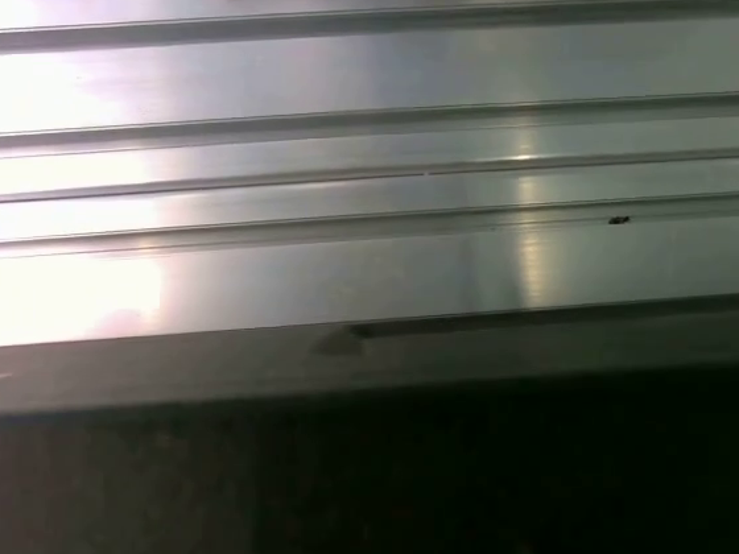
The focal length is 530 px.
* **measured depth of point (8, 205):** 8.0 inches
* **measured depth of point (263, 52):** 8.0 inches
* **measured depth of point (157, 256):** 8.2 inches
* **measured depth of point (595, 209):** 8.5 inches
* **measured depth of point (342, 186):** 8.2 inches
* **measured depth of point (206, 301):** 8.2 inches
